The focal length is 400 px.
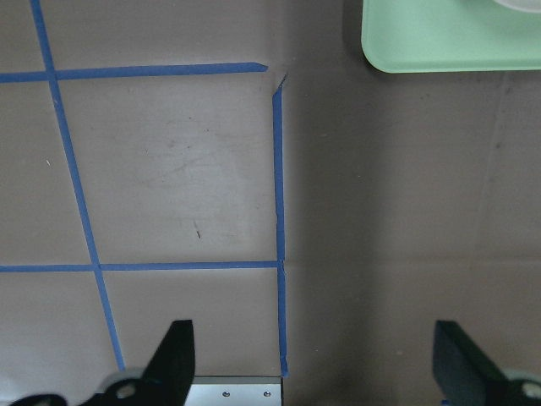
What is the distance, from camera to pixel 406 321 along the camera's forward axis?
1.725 feet

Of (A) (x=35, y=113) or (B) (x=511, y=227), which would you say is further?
(B) (x=511, y=227)

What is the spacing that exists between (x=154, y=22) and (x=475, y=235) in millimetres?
430

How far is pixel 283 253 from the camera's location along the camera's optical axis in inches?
19.24

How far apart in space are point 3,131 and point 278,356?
0.440 m

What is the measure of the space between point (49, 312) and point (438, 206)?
1.717 feet

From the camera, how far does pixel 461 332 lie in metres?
0.128

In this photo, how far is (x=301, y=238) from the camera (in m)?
0.481

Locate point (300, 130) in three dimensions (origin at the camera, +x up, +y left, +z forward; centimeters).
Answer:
(7.8, -2.5, 43.1)

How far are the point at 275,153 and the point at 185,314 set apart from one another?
254mm

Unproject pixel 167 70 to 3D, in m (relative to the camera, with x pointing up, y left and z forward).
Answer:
(0.135, 0.113, 0.408)

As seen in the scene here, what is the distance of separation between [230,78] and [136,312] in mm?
333

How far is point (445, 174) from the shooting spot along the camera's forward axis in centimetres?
44.8

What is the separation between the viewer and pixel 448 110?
42.0 cm

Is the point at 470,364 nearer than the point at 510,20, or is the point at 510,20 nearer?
the point at 470,364

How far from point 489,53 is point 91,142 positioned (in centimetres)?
43.0

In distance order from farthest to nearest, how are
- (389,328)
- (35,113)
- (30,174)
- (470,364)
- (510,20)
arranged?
(389,328) → (30,174) → (35,113) → (510,20) → (470,364)

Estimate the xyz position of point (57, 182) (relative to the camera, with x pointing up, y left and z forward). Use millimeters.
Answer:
(23, 256, 460)

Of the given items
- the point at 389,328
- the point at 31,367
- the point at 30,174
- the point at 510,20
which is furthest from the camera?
the point at 31,367

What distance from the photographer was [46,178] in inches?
18.03

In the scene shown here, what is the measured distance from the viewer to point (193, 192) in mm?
461

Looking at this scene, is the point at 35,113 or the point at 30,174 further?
the point at 30,174

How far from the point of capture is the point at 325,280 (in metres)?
0.503
